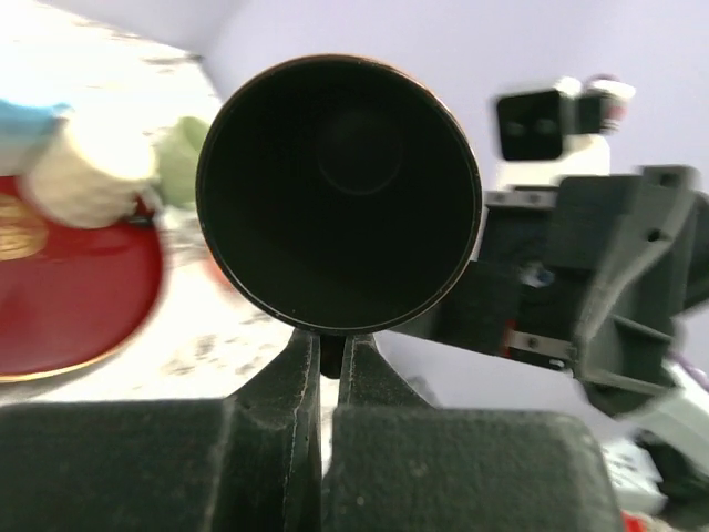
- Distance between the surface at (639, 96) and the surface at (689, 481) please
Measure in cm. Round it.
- 48 cm
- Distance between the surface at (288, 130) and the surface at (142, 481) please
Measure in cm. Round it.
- 11 cm
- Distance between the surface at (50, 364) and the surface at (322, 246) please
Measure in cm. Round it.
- 33 cm
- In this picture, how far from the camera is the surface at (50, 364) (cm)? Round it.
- 35 cm
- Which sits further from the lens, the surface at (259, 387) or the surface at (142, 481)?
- the surface at (259, 387)
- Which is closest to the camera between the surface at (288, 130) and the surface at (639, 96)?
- the surface at (288, 130)
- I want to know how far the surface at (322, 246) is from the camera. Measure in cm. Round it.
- 14 cm
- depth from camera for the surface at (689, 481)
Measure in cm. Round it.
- 43 cm
